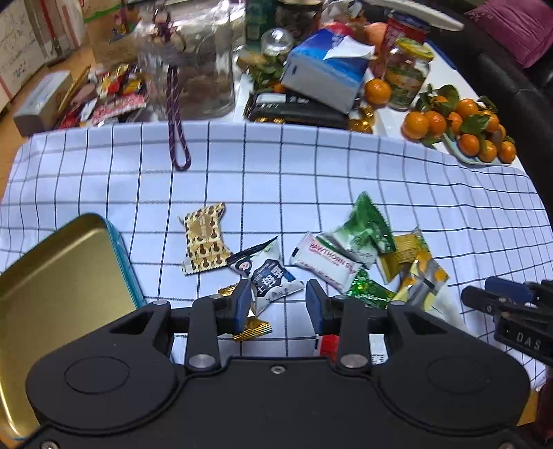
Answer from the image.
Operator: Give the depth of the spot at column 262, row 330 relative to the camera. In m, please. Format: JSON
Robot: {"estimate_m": 0.213}
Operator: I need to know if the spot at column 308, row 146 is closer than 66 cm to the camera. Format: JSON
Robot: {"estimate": true}
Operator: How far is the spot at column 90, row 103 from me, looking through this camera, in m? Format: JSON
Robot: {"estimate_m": 0.306}
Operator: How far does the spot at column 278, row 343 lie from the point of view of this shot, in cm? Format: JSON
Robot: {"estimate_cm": 21.6}
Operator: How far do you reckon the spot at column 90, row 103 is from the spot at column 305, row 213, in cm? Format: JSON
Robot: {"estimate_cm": 39.1}
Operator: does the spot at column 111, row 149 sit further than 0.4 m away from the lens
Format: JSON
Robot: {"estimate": false}
